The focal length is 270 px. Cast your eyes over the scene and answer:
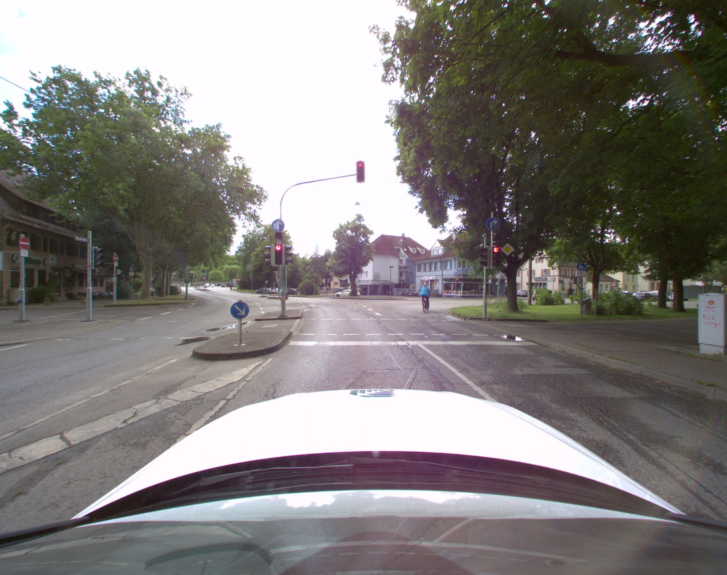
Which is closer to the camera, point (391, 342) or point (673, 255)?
point (391, 342)

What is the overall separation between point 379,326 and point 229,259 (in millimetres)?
53814

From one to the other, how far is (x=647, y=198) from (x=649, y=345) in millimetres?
4821

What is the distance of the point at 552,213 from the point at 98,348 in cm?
1658

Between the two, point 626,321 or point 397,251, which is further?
point 397,251

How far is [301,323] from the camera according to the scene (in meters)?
10.9

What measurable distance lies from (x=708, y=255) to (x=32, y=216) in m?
52.1

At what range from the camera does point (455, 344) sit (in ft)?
23.6

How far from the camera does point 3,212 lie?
809 inches

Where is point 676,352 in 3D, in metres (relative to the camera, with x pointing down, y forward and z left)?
(1.52, 6.26, -7.09)

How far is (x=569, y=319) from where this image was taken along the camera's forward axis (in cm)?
1392

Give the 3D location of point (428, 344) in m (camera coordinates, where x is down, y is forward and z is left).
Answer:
(1.51, 7.16, -1.57)

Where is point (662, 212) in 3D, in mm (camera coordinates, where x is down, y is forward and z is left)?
(-2888, 10879, -11765)

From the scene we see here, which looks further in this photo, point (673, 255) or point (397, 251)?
point (397, 251)

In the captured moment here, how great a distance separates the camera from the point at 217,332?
31.4 feet

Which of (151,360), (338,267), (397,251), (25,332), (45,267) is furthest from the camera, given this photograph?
(397,251)

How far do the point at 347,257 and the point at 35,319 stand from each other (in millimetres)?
31396

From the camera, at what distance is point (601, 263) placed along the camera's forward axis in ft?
82.9

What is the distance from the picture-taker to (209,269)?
54.5m

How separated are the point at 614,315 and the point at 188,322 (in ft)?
72.7

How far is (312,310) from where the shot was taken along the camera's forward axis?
57.2ft

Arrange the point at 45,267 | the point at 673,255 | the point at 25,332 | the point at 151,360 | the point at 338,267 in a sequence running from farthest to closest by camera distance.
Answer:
the point at 338,267 > the point at 45,267 > the point at 673,255 > the point at 25,332 > the point at 151,360

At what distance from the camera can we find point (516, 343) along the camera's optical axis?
751 centimetres
